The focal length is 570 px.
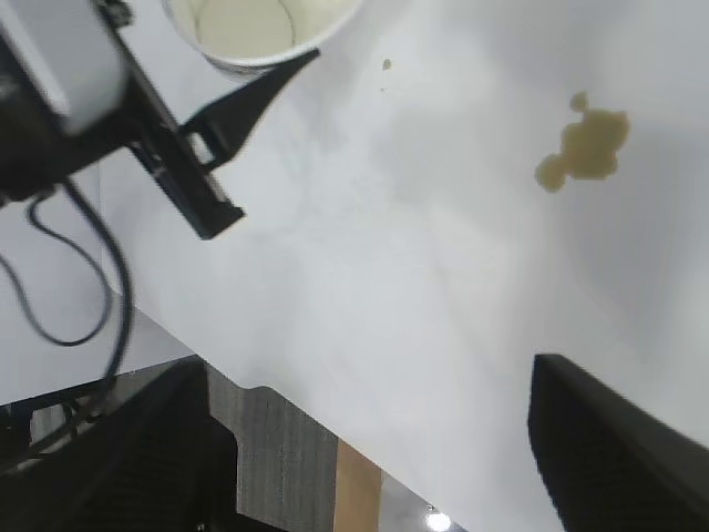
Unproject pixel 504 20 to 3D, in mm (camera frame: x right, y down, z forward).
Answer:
(84, -133, 328)

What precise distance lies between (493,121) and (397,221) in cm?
9.6

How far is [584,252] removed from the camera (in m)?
0.31

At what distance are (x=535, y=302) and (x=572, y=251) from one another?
3.7cm

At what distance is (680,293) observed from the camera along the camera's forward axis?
0.906 feet

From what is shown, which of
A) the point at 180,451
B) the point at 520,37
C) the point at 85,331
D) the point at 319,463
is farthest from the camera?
the point at 319,463

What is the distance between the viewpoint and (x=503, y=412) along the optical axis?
13.72 inches

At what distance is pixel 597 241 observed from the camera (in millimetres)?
301

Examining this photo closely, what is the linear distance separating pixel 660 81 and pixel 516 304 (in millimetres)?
138

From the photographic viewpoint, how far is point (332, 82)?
42.8 cm

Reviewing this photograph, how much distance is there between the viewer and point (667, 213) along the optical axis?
27.7 centimetres

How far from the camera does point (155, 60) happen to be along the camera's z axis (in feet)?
2.03

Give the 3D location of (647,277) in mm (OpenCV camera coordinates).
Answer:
(144, 12, 285)

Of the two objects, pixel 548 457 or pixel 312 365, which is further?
pixel 312 365

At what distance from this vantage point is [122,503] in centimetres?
8.4

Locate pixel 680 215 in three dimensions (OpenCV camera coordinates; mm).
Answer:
(154, -18, 273)

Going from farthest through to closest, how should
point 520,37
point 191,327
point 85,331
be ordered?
point 85,331 → point 191,327 → point 520,37

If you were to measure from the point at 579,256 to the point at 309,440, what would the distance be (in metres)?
1.52

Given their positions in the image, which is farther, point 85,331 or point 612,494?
point 85,331

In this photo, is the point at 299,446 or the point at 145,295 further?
the point at 299,446

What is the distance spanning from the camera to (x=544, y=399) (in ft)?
0.36

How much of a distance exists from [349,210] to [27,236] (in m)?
0.60

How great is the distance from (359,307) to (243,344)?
0.17 m
